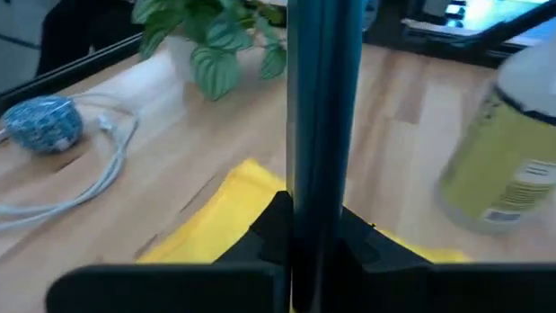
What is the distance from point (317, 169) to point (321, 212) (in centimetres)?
1.1

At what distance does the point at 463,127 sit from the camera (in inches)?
13.68

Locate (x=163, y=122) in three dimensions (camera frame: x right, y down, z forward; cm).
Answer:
(-13.5, -4.0, 34.4)

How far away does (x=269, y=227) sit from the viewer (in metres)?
0.076

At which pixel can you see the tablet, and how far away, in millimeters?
(322, 110), 57 millimeters

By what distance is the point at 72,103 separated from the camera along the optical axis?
0.303 metres

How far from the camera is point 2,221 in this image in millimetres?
238

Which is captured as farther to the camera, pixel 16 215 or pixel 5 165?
pixel 5 165

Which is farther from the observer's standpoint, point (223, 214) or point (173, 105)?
point (173, 105)

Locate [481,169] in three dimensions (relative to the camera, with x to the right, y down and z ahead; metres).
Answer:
(0.148, 0.010, 0.209)

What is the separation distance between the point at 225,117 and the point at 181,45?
0.102 meters

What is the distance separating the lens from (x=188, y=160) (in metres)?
0.297

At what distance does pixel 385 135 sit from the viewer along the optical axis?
0.334 metres

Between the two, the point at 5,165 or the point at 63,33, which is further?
the point at 63,33

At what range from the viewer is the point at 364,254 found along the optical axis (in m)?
0.063

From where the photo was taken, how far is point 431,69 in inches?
18.01

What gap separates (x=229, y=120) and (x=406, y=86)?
0.258 meters

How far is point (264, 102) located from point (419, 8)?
349 millimetres
